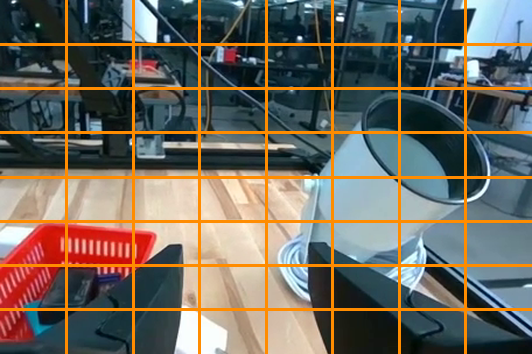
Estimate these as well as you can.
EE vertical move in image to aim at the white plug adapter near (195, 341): down
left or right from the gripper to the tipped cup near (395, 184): right
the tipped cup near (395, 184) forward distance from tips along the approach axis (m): 0.171
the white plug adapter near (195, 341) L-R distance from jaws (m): left 0.027
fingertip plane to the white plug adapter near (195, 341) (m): 0.131
